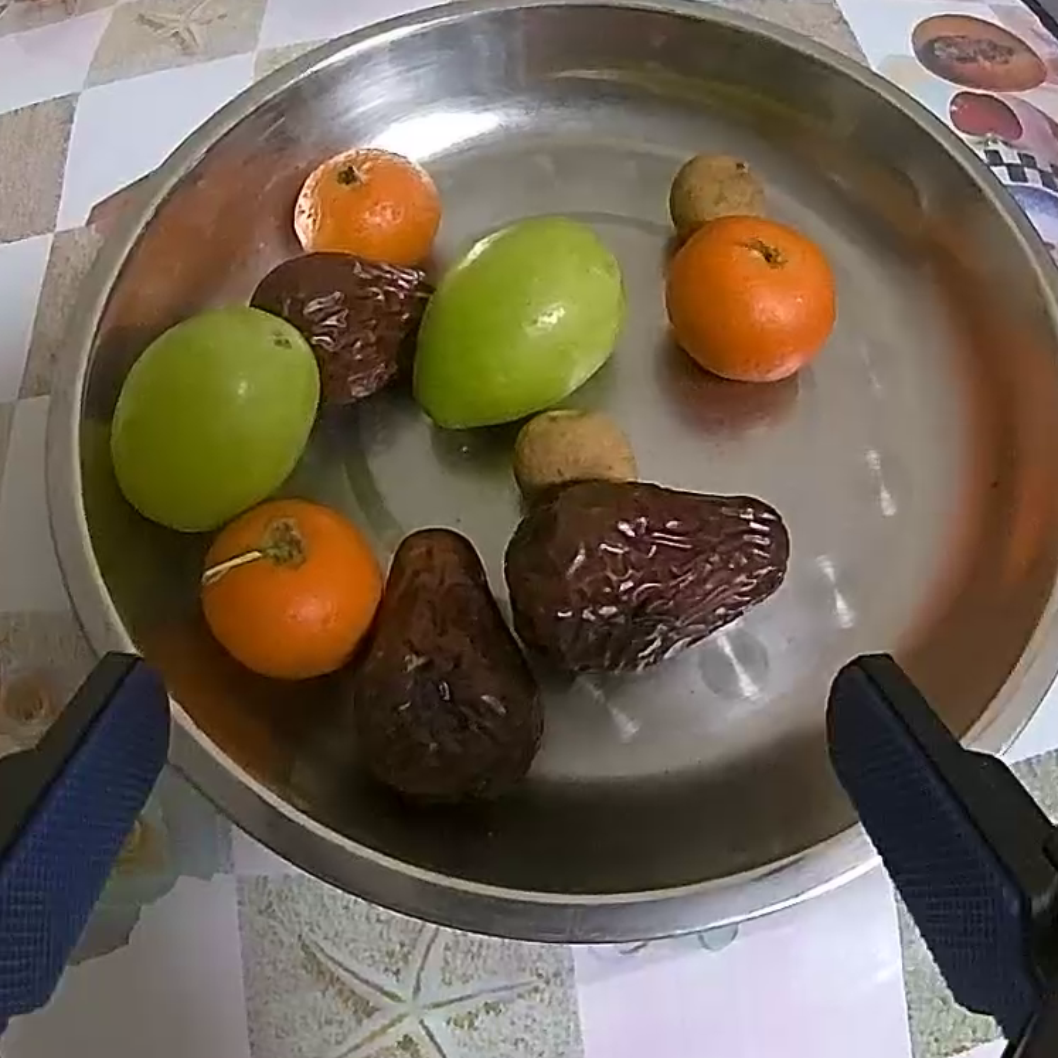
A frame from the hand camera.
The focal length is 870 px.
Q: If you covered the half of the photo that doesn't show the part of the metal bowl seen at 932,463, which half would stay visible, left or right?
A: Right.
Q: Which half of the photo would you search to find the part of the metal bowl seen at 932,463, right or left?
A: Right.
